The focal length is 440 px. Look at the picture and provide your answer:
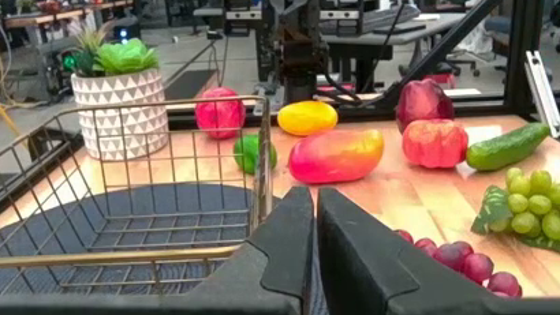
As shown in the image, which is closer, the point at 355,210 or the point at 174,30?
the point at 355,210

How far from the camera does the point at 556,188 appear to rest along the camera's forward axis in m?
0.399

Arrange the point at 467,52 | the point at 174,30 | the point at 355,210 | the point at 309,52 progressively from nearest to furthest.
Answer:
the point at 355,210
the point at 309,52
the point at 467,52
the point at 174,30

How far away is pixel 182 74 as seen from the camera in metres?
4.834

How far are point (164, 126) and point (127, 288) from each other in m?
0.355

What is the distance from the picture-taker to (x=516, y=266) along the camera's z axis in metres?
0.376

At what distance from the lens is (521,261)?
1.251ft

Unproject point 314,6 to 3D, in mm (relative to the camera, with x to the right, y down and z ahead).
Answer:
(43, -189, 544)

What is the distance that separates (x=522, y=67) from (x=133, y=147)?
0.625m

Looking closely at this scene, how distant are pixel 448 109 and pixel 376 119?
0.152 metres

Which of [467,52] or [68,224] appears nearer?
[68,224]

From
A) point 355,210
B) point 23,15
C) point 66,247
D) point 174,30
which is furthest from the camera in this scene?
point 174,30

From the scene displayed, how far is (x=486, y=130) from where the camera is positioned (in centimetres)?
67.9

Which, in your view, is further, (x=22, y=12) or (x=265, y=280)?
(x=22, y=12)

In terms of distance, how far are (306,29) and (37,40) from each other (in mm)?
4608

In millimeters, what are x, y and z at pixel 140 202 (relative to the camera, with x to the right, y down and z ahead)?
(-165, 53, 521)

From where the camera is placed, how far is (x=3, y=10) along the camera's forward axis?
4042mm

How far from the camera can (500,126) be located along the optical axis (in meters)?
0.694

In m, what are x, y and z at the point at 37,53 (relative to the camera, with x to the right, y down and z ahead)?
(-2.418, -1.034, 4.291)

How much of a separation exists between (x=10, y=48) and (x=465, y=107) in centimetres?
454.9

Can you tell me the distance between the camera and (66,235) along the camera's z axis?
45.9 centimetres

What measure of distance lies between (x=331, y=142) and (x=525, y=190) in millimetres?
210

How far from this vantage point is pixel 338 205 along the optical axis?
0.315ft
